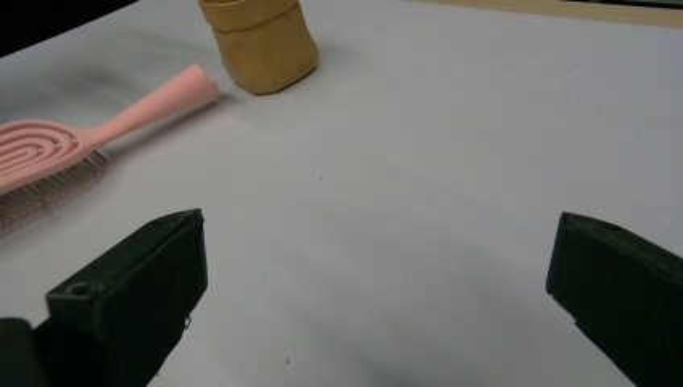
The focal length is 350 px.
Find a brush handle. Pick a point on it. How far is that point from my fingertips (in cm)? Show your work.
Where the fingertips would meet: at (368, 213), depth ≈ 11.2 cm
Brush handle: at (190, 89), depth ≈ 28.3 cm
Forward = object depth − fingertip depth = 28.3 − 11.2 = 17.1 cm
Right of the fingertips ≈ -13.1 cm
Down from the fingertips ≈ -9.1 cm
Distance = √(forward² + right² + down²) = √(17.1² + (-13.1)² + (-9.1)²) = 23.4 cm
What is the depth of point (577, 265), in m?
0.077
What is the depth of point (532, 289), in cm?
15.6
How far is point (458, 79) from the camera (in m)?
0.279
